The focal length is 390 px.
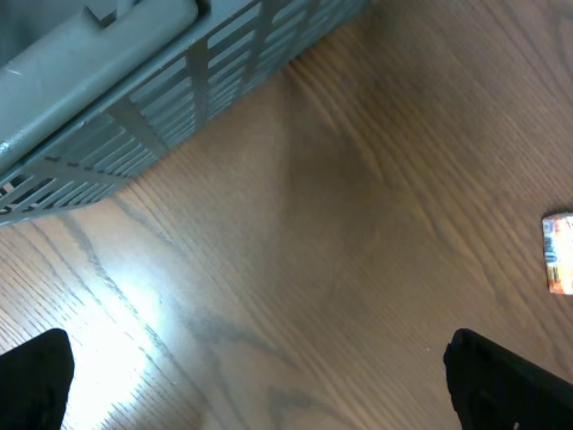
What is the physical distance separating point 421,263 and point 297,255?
121mm

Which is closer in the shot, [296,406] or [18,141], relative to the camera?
[18,141]

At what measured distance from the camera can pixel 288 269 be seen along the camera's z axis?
1.182 feet

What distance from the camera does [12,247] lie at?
0.32 meters

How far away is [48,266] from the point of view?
0.32m

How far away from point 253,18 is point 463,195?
30.7cm

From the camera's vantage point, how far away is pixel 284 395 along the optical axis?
0.36 m

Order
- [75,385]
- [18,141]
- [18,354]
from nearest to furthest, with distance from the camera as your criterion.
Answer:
[18,354] < [18,141] < [75,385]

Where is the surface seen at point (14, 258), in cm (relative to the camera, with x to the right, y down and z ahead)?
(-23.8, 3.8, 32.0)

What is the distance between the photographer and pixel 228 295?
35.0 centimetres

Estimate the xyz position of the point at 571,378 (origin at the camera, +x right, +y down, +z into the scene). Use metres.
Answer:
(0.282, 0.162, 0.404)

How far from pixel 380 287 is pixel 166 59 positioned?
0.30m

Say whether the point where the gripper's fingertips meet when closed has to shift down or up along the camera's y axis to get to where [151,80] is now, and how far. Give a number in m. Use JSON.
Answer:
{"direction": "up", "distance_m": 0.081}

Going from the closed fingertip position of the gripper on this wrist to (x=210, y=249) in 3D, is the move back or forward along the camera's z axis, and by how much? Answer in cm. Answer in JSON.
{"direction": "forward", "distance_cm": 25.4}

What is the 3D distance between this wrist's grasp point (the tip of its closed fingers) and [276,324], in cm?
27.1

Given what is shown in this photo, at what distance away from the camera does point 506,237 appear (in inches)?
15.64

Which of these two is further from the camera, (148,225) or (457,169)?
(457,169)

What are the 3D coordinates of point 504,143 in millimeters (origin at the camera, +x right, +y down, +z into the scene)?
(215, -70, 399)

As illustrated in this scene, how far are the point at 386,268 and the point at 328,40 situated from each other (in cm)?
22.3

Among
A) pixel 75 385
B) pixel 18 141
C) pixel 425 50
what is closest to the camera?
pixel 18 141

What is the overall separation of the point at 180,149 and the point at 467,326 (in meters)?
0.32

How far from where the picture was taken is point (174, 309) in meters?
0.34

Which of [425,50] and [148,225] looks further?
[425,50]

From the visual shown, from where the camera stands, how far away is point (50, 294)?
0.32m

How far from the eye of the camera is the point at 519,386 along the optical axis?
0.07 meters

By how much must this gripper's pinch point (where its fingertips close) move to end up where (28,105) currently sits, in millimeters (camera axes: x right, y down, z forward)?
(-64, -65, 9)

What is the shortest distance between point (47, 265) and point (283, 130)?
244 millimetres
